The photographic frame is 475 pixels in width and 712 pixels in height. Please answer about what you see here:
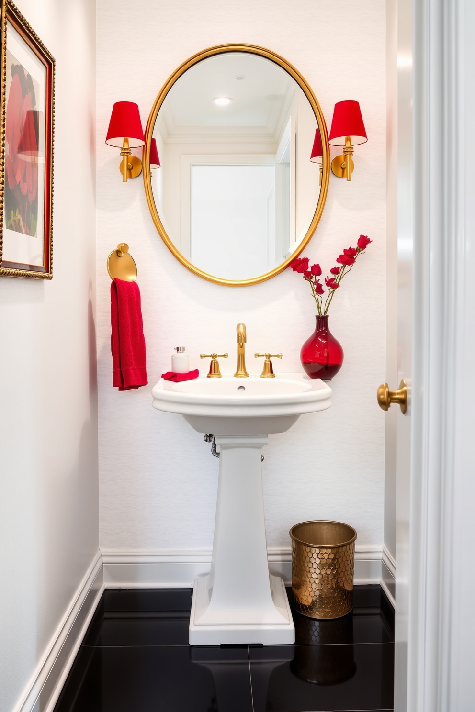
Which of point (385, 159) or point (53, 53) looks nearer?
point (53, 53)

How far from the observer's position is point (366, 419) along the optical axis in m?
2.17

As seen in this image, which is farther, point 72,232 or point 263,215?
point 263,215

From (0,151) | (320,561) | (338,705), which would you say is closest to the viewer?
(0,151)

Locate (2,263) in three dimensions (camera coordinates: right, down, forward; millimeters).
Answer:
(-485, -190, 1146)

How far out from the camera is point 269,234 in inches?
82.7

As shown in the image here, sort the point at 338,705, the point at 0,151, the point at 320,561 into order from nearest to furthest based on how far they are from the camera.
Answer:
the point at 0,151, the point at 338,705, the point at 320,561

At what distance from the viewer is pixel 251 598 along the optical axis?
5.97 ft

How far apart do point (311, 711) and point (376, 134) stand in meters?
1.93

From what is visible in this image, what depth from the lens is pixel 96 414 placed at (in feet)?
6.96

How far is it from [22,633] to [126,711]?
40cm

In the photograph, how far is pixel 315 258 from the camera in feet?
6.97

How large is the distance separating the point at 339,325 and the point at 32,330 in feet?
3.87

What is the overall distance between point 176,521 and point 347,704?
895 millimetres

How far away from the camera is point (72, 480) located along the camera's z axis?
1.76 metres

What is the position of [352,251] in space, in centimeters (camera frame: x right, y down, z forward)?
(41, -38, 201)

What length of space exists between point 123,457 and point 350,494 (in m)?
0.90

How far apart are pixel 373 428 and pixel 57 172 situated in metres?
1.45

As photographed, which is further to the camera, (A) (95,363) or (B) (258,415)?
(A) (95,363)

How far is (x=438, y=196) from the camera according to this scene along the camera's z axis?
2.30ft

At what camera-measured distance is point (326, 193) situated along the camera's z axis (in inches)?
82.1

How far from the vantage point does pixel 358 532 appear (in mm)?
2195

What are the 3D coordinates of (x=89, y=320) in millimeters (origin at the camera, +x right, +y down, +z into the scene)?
(-534, -127, 2012)
